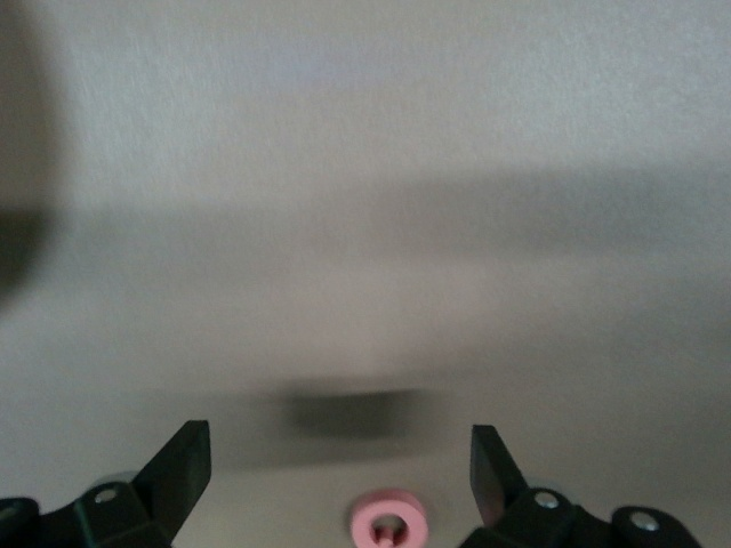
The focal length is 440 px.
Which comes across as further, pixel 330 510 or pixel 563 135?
pixel 330 510

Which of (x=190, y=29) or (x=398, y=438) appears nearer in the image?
(x=190, y=29)

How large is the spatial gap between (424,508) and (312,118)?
6.60 inches

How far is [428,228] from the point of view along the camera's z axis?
0.16 metres

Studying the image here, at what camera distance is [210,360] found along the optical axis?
17.4 cm

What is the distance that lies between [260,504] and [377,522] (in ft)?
0.17

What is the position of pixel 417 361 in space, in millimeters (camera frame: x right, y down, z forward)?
(19, 33, 175)

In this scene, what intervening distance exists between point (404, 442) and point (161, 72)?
0.17 metres

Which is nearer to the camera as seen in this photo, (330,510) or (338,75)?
(338,75)

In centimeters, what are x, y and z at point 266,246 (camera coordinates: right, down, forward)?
(-3.8, -1.2, 16.3)

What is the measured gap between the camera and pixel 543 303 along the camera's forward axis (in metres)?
0.17

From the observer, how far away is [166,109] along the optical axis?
0.15m

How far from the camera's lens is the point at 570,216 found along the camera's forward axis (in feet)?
0.53

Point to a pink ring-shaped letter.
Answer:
[390, 525]

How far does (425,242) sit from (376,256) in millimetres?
19

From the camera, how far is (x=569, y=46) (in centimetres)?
14.7

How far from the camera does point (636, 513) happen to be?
97 millimetres

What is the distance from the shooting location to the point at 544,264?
166 millimetres
